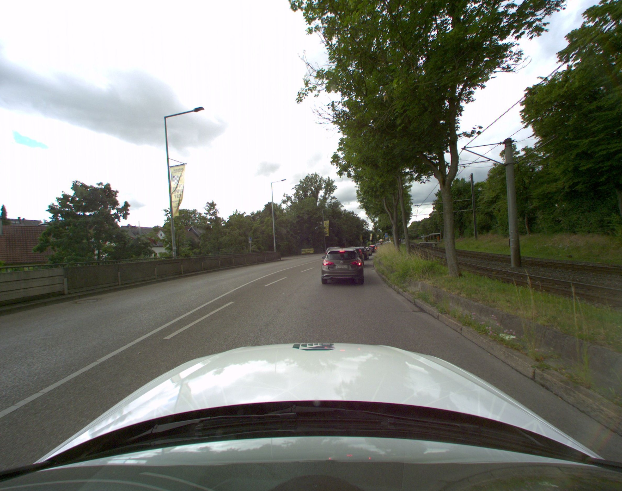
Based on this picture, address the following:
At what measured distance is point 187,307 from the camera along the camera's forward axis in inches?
264

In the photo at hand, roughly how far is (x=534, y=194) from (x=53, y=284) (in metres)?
33.0

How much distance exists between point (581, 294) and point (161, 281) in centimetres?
1526

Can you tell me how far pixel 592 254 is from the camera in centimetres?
1572

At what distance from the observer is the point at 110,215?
17.8 metres

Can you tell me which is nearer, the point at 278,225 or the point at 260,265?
the point at 260,265

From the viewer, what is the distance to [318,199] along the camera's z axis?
78178mm

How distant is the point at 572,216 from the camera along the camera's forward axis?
68.3 feet

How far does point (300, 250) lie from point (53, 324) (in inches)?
1933

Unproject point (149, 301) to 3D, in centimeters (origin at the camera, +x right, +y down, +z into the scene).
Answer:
(-500, 171, 779)

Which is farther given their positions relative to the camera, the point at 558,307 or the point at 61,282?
the point at 61,282

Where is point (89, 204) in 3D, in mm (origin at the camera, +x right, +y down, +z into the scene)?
(-15627, -2872, 17798)

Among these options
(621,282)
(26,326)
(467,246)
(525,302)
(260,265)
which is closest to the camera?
(525,302)

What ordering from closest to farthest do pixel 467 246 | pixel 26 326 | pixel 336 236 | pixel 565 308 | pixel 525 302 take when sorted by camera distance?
pixel 565 308 < pixel 525 302 < pixel 26 326 < pixel 467 246 < pixel 336 236

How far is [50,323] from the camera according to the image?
5.58 m

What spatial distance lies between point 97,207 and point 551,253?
32564 millimetres

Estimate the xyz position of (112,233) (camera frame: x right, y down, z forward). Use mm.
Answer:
(-13968, -841, 17735)

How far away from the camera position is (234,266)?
20.0m

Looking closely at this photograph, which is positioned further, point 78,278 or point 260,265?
point 260,265

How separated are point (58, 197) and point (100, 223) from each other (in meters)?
3.28

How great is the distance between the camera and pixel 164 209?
2450cm

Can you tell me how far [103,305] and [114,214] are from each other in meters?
15.0

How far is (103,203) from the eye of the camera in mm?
18409
